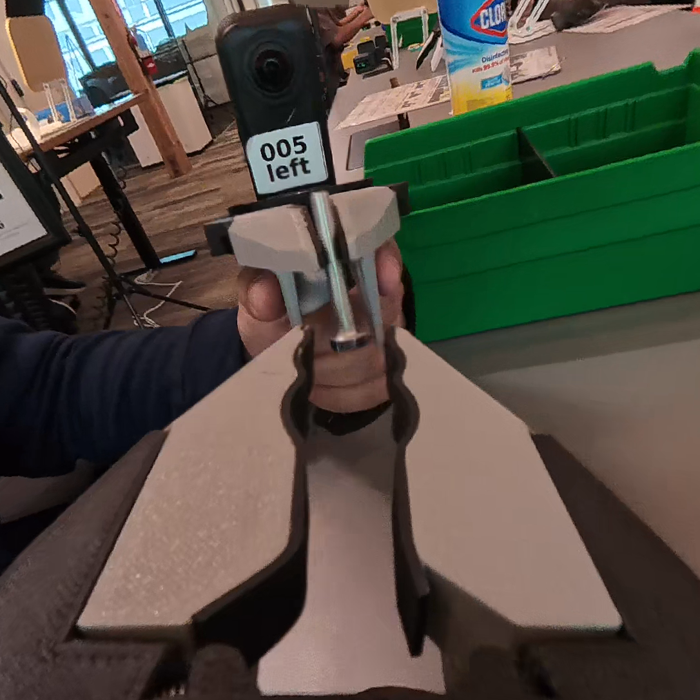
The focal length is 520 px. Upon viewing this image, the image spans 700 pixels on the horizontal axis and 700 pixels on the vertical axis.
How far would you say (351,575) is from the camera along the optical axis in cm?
24.1

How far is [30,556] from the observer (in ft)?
0.230

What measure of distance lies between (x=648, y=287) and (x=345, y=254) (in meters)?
0.278

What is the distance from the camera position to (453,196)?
50.3cm

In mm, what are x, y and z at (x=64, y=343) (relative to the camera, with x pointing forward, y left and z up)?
(424, 232, 4)

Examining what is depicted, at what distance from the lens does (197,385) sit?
1.105 feet

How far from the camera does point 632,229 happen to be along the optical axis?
0.314 meters

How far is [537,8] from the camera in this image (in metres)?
1.322

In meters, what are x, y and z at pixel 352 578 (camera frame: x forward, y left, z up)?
(0.239, -0.001, -0.109)

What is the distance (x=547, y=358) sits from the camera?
1.089ft

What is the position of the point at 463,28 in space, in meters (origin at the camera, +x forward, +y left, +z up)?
(0.677, -0.143, 0.401)

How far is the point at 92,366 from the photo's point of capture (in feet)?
1.339

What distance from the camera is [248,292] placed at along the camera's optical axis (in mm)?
218
